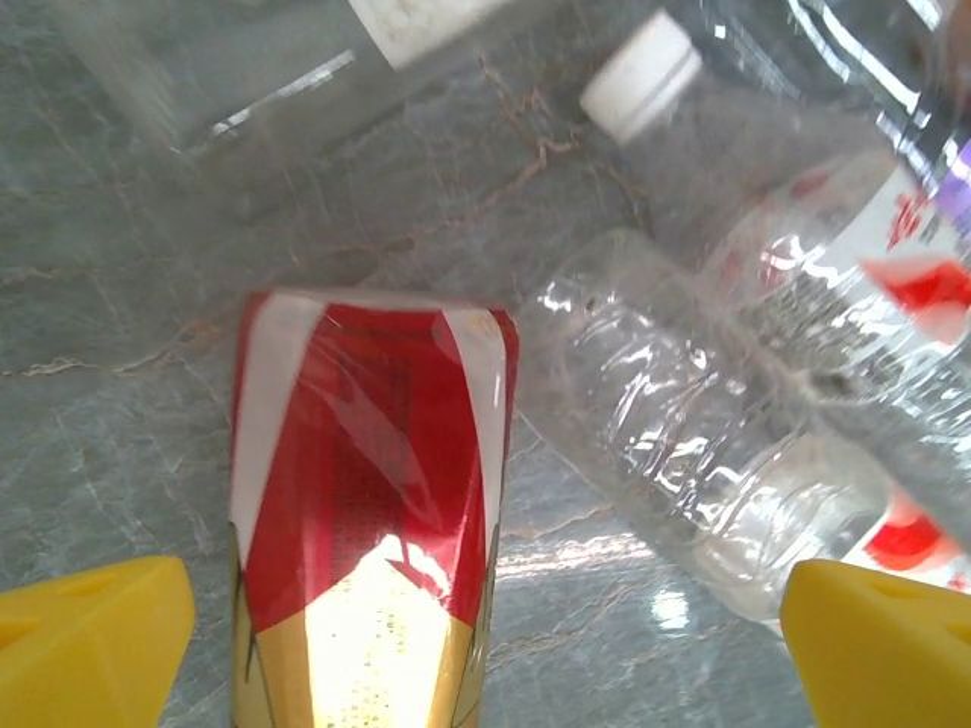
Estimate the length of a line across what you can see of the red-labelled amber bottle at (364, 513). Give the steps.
Actual size ~ 6.1 cm
Opposite edges: (229, 504), (498, 523)
Size in the image = sqrt((498 - 229)**2 + (523 - 504)**2) = 270 px
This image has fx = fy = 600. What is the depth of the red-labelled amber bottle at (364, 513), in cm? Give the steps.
Depth = focal length * actual size / size in the image = 600 * 6.1 / 270 = 13.6 cm
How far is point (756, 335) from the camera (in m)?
0.175
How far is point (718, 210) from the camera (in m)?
0.183
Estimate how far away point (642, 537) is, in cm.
21.4
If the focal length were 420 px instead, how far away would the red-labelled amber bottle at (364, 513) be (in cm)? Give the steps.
Depth = focal length * actual size / size in the image = 420 * 6.1 / 270 = 9.5 cm
